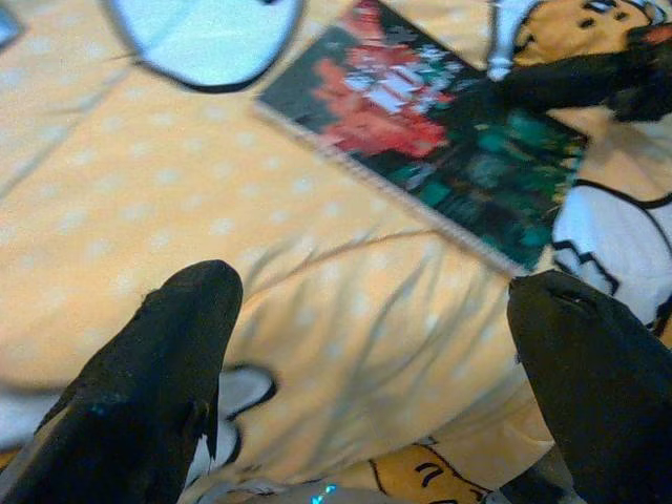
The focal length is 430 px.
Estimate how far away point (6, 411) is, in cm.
19.9
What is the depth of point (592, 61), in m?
0.276
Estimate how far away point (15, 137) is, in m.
0.239
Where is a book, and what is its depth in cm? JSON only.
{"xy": [383, 99], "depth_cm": 28.9}
